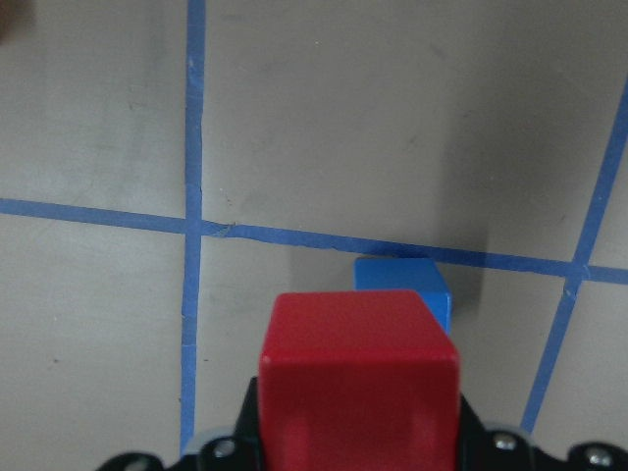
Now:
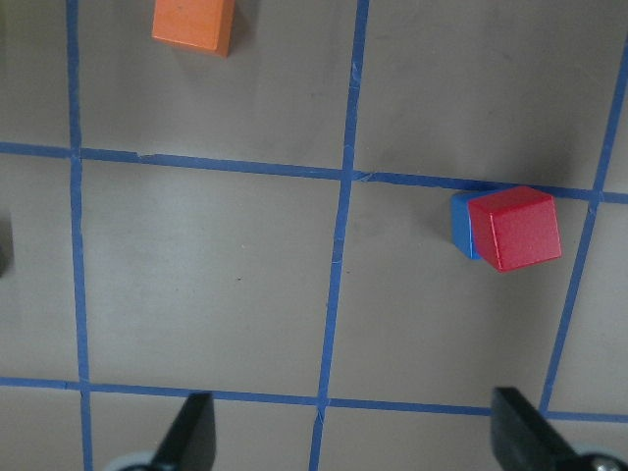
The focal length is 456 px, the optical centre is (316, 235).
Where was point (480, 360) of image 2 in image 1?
out of view
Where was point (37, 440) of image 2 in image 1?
out of view
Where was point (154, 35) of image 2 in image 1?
out of view
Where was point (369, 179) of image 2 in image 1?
[227, 233]
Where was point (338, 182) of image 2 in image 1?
[181, 236]
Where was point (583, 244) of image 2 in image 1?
[554, 339]
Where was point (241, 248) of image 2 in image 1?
[53, 321]
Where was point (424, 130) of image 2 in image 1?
[307, 166]
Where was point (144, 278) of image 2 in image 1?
out of view
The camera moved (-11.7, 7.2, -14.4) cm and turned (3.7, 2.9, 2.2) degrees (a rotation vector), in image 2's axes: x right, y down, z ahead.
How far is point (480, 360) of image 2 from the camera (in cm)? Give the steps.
Same point in image 1: out of view, so can't triangulate
Depth ≈ 47.1 cm
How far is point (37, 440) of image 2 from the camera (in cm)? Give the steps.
Same point in image 1: out of view, so can't triangulate
Depth ≈ 48.4 cm
